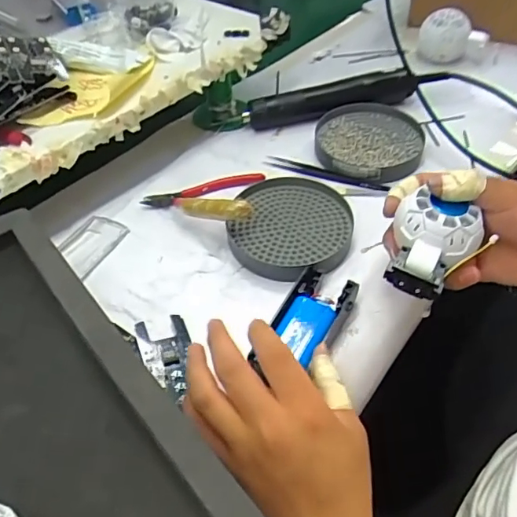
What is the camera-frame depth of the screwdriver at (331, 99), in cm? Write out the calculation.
Edge pixels: (248, 115), (420, 81)
Physical span across the line of sight ~ 20.6 cm
Apparent span = sqrt((420 - 248)**2 + (115 - 81)**2) = 175 px
Focal length ~ 530 px
Depth = focal length * physical span / apparent span = 530 * 20.6 / 175 = 62.4 cm
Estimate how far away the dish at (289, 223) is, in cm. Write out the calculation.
Edge pixels: (225, 227), (354, 227)
Physical span across the line of sight ~ 11.8 cm
Apparent span = 354 - 225 = 129 px
Depth = focal length * physical span / apparent span = 530 * 11.8 / 129 = 48.5 cm
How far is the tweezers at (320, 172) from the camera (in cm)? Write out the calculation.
Edge pixels: (268, 159), (389, 189)
Physical span across the line of sight ~ 12.9 cm
Apparent span = sqrt((389 - 268)**2 + (189 - 159)**2) = 125 px
Depth = focal length * physical span / apparent span = 530 * 12.9 / 125 = 54.7 cm
